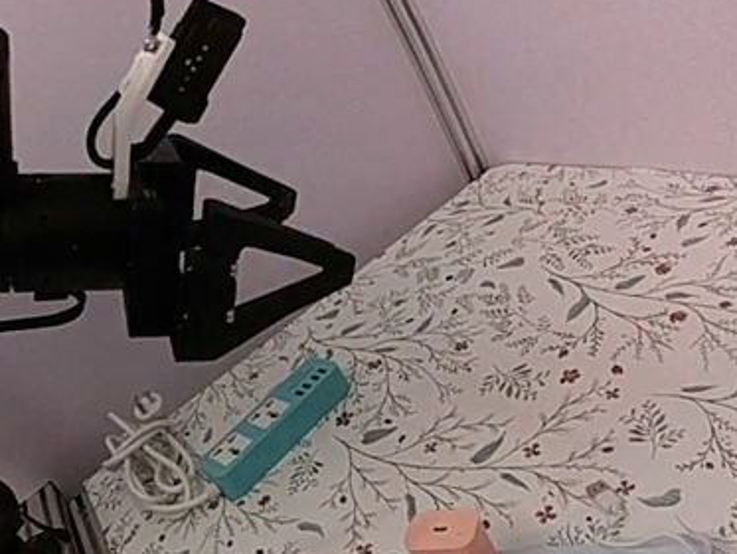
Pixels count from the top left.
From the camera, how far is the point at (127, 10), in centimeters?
70 cm
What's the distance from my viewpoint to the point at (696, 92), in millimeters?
630 mm
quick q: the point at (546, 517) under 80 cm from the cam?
Yes
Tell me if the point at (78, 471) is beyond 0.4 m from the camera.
Yes
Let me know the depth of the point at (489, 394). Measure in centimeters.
54 cm
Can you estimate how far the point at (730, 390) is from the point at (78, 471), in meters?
0.71 m
